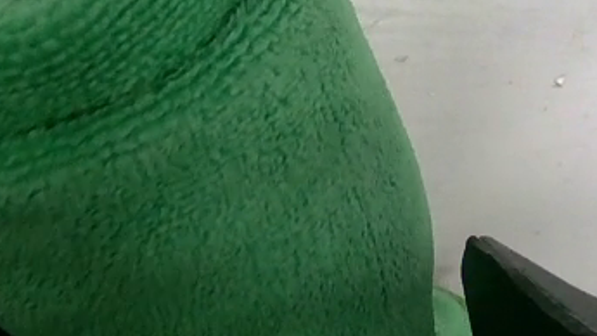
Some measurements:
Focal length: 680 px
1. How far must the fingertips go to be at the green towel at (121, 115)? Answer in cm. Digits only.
7.9
